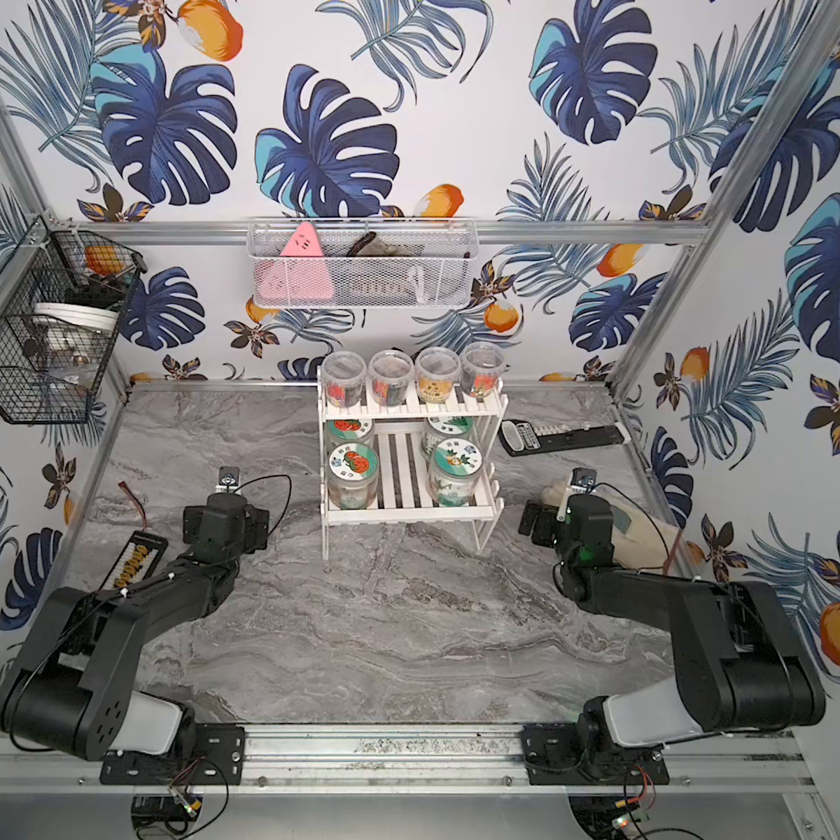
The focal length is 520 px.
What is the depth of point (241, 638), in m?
0.870
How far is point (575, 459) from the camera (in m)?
1.111
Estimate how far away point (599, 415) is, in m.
1.192
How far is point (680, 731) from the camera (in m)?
0.530
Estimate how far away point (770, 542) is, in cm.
82.3
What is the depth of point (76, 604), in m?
0.477
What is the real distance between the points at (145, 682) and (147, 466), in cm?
44.1
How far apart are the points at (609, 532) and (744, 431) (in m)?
0.369
